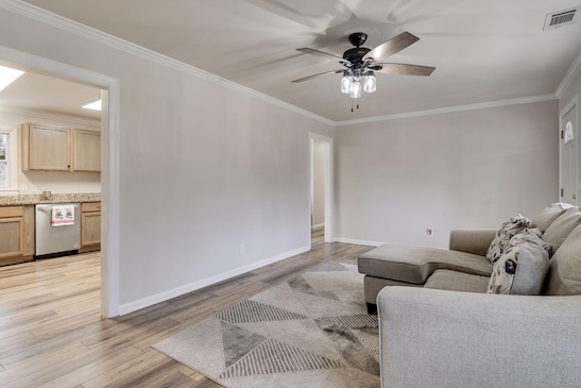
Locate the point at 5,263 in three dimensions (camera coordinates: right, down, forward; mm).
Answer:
(-4055, 977, 4330)

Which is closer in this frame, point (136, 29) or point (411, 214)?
point (136, 29)

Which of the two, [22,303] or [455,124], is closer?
[22,303]

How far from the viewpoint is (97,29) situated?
2393 millimetres

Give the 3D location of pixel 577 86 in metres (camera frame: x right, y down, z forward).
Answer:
(3.01, -1.13, 3.16)

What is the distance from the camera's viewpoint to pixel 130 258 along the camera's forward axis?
2779 mm

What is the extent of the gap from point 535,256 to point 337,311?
1.76 metres

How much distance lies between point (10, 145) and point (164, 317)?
15.2 ft

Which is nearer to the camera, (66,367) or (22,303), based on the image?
(66,367)

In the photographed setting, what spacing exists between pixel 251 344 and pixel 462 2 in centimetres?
280

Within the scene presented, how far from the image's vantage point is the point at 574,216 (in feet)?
5.97

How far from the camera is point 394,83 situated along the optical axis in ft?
12.1

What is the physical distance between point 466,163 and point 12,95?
669 cm

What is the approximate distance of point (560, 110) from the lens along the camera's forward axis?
4.04m

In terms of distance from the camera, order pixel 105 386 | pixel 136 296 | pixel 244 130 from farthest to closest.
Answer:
pixel 244 130 → pixel 136 296 → pixel 105 386

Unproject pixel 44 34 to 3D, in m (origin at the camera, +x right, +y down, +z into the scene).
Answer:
(-1.81, -1.17, 2.18)

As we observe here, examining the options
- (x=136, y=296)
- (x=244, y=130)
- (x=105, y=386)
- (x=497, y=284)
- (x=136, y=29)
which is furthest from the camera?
(x=244, y=130)

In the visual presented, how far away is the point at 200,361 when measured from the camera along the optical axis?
2029 millimetres

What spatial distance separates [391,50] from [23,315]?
382 cm

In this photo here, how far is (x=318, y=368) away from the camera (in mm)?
1955

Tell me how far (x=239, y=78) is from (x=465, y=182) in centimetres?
383

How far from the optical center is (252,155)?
4088mm

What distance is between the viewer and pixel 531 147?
438 cm
